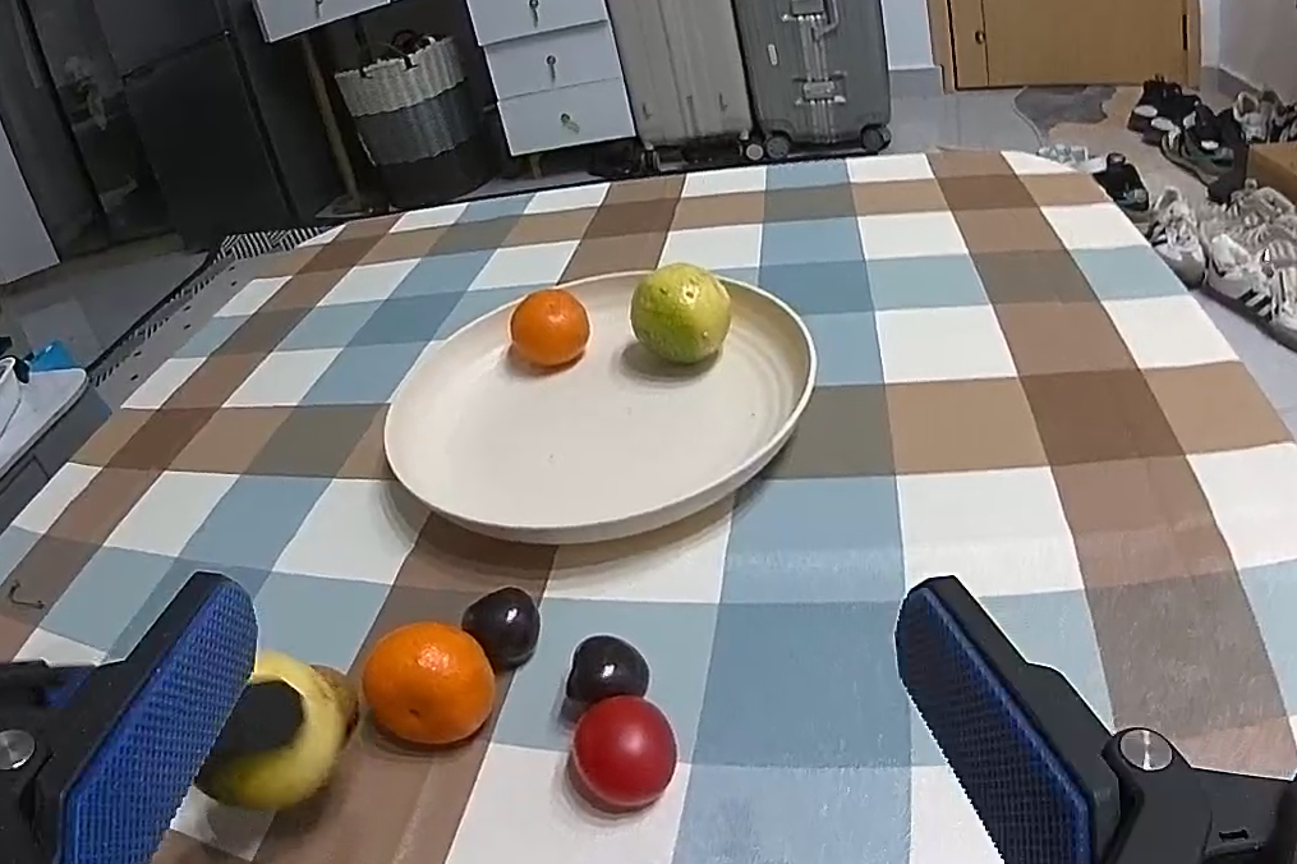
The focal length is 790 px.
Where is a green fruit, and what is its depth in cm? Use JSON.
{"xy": [677, 308], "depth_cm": 35.7}
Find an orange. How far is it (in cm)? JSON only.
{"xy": [428, 684], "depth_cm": 21.8}
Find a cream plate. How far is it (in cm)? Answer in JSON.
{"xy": [620, 441], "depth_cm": 34.6}
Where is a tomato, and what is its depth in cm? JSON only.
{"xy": [620, 758], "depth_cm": 19.3}
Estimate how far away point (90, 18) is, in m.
2.091
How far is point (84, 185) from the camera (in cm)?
250.1
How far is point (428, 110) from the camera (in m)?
2.003
